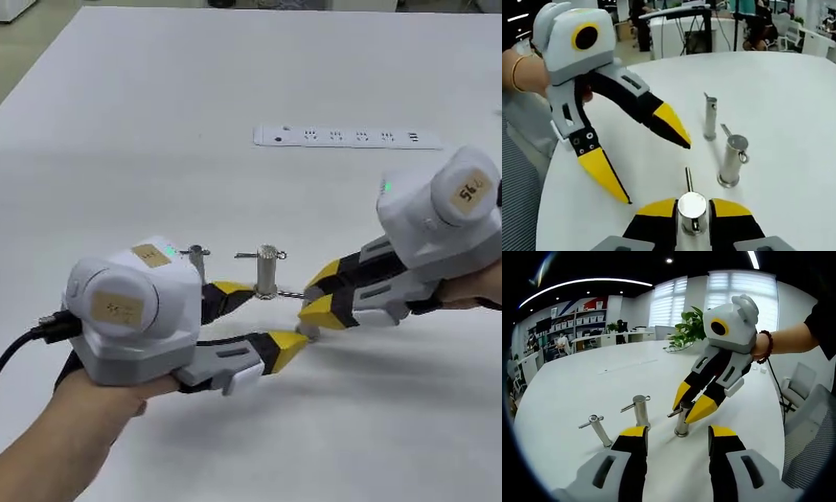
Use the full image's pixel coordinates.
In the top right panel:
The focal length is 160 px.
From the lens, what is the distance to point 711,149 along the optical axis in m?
0.209

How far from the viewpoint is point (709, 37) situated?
2.367ft

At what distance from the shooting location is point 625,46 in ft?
13.734

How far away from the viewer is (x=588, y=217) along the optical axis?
0.154 meters

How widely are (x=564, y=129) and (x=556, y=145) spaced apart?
208 mm

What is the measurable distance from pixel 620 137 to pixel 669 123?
0.134 meters

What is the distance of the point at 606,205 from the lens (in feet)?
0.545

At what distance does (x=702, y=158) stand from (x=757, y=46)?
87.95 inches

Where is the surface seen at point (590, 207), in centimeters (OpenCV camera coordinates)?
(-10.0, 9.9, 16.5)

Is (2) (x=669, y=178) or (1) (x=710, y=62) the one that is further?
(1) (x=710, y=62)

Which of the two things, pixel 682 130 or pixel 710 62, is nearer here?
pixel 682 130

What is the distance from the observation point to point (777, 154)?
0.595 ft

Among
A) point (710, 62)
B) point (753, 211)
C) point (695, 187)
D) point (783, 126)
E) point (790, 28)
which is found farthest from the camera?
point (790, 28)

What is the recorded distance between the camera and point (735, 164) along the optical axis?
0.136 m

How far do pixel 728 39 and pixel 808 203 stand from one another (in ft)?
6.694

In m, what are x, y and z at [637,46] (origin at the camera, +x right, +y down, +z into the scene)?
(-0.892, -2.089, 3.877)

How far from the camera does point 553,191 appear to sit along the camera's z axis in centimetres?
18.3

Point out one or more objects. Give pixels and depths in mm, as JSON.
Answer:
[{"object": "white table", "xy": [798, 170], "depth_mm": 155}]
